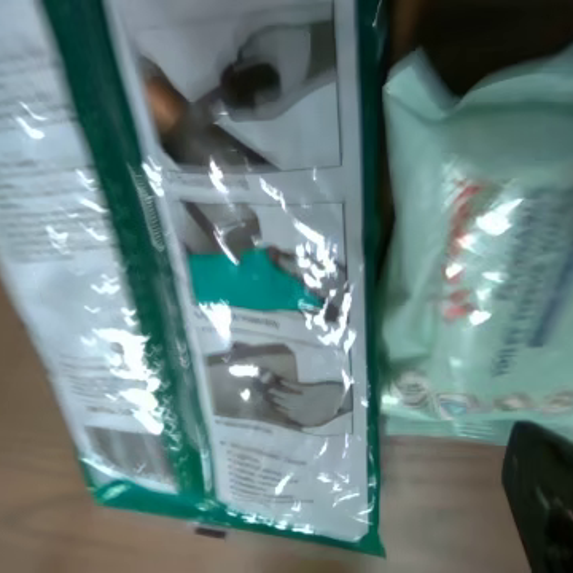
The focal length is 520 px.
You point straight at the green packet at [158, 124] after moving 20 millimeters left and 52 millimeters up.
